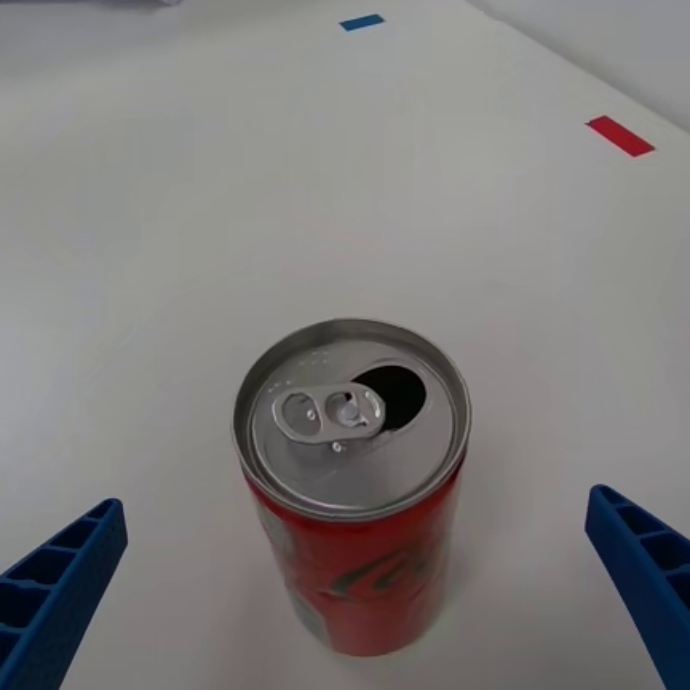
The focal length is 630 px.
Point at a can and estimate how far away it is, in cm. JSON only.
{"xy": [355, 463], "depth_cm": 12.8}
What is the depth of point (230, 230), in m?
0.34
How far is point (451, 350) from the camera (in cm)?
28.0
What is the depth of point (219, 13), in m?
0.54
